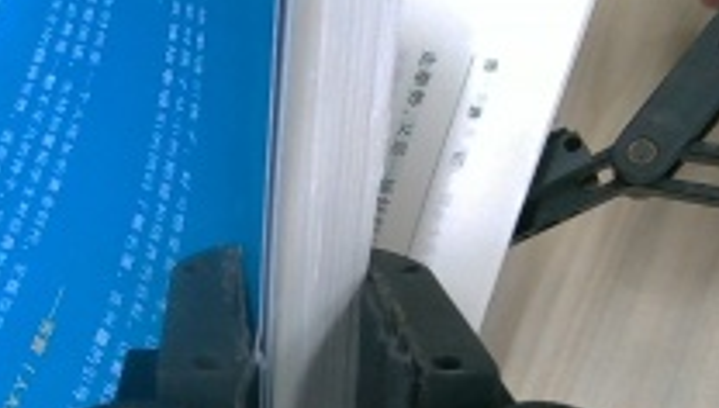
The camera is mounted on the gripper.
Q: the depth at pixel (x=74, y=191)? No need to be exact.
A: ~19 cm
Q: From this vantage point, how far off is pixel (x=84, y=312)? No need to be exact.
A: ~18 cm
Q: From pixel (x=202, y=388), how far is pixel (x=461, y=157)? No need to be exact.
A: ~10 cm
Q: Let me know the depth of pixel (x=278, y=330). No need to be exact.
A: ~9 cm
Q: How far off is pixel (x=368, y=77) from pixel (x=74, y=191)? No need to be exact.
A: ~12 cm
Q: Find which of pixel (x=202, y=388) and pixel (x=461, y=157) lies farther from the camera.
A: pixel (x=461, y=157)
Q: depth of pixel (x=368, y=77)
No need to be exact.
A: ~10 cm
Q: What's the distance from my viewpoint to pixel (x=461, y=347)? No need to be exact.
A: ~8 cm
